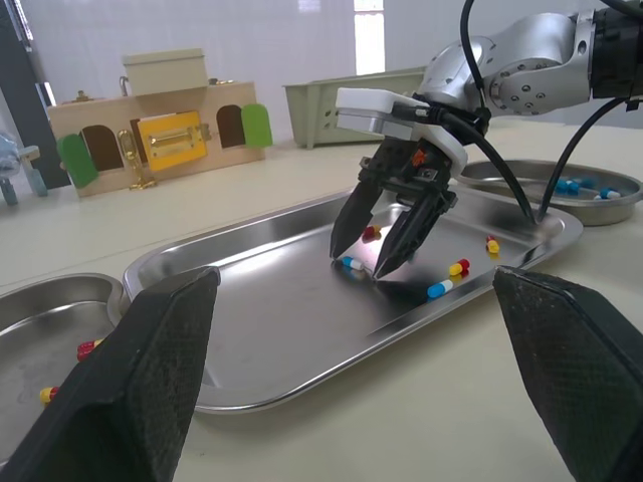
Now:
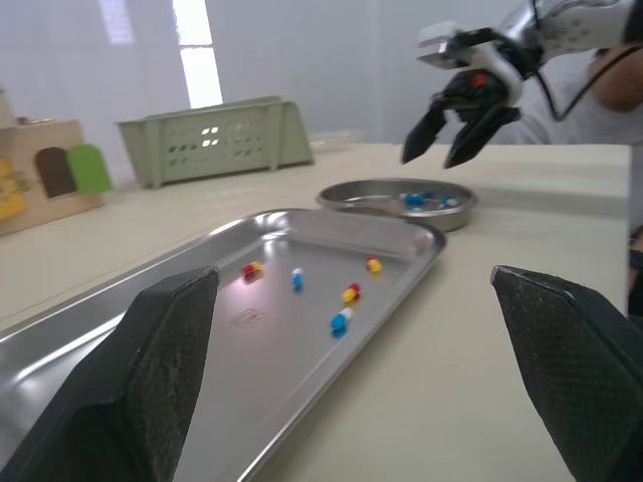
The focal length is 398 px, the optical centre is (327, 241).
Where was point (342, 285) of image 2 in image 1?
[452, 259]
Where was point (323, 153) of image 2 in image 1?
hidden
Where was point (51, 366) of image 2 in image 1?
hidden
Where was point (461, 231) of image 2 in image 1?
[611, 227]
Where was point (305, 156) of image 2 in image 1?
hidden
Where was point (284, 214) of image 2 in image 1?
hidden
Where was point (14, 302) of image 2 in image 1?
[184, 226]
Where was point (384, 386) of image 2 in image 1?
[461, 357]
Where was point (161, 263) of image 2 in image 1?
[293, 212]
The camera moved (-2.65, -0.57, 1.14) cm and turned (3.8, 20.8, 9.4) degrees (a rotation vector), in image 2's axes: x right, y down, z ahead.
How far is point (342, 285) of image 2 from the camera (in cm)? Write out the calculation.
Same point in image 1: (452, 259)
Lens distortion: small
With the camera's turn undone = (452, 259) rotated by (-3.8, -20.8, -9.4) degrees = (308, 276)
Disparity in x = 308 - 342 = -34 px
Pixels from centre = 308 - 327 = -19 px
Depth = (focal length · move right - pixels from centre · move ahead) / disparity = (398 · (-2.65) - (-19) · 1.14) / (-34) = (-1054.7 - (-21.66)) / (-34) = -1033.04 / (-34) = 30.4 cm
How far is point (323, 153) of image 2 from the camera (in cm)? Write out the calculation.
Same point in image 1: hidden, so can't triangulate
Depth by eye ≈ 83.4 cm
